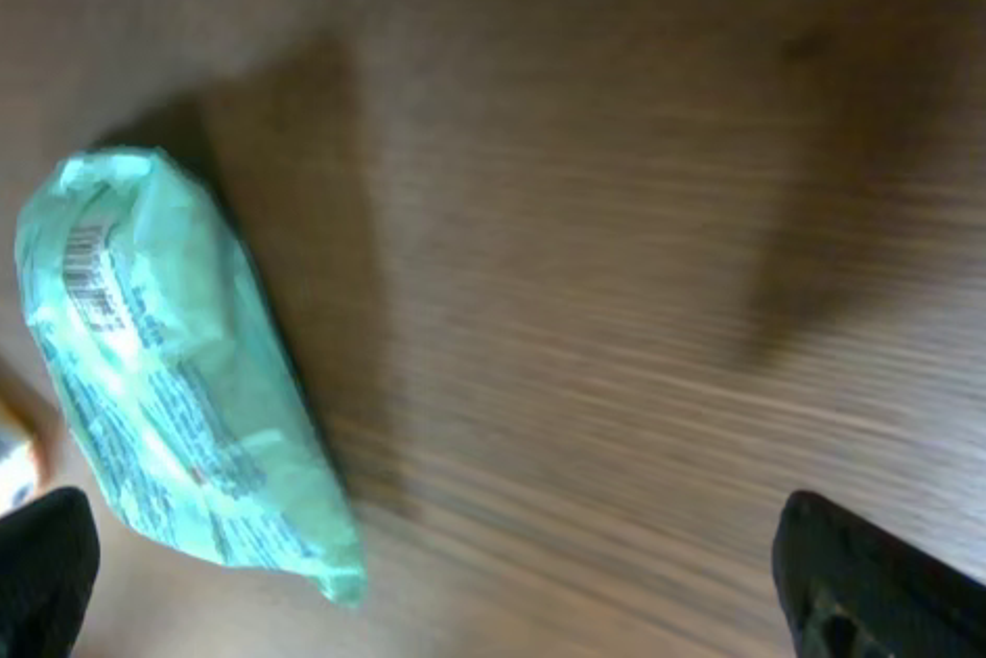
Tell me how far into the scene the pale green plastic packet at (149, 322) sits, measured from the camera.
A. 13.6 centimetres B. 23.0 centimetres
A. 13.6 centimetres
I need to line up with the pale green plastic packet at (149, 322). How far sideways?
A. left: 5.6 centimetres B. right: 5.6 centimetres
A. left: 5.6 centimetres
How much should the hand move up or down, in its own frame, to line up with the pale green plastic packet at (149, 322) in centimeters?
Up: 0.7 centimetres.
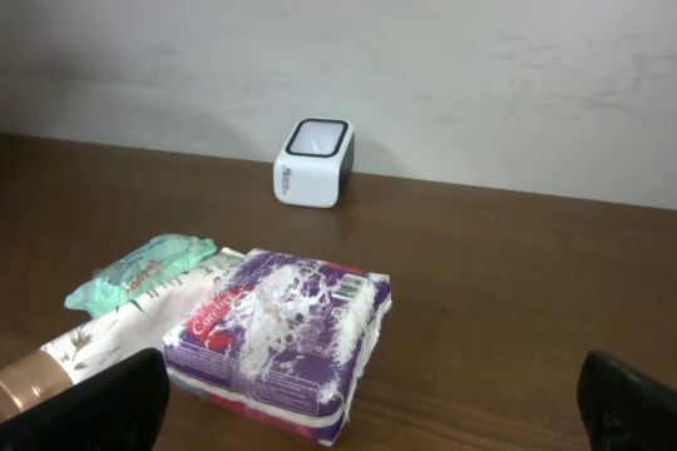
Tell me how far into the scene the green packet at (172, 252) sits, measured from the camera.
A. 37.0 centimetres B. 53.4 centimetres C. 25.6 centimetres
A. 37.0 centimetres
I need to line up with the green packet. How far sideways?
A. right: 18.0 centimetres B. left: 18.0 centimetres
B. left: 18.0 centimetres
